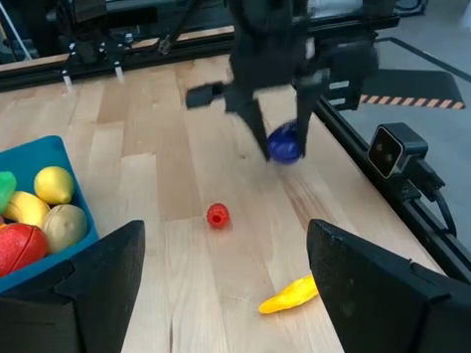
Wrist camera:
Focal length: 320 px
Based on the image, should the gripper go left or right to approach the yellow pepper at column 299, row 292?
Right
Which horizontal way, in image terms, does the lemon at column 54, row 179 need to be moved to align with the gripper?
Right
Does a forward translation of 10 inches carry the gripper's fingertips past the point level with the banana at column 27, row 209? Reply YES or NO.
YES
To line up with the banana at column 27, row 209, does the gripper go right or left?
Left
